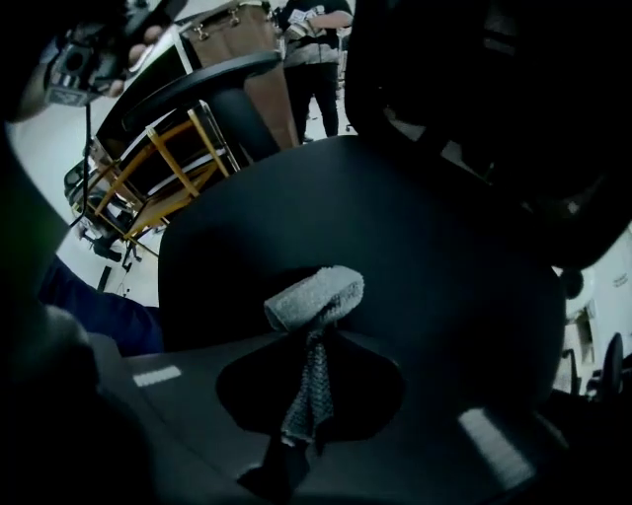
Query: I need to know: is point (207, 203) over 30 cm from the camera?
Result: no
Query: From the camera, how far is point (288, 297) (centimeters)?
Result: 9.9
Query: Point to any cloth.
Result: (319, 293)
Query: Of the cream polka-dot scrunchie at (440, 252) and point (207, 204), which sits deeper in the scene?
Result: cream polka-dot scrunchie not found
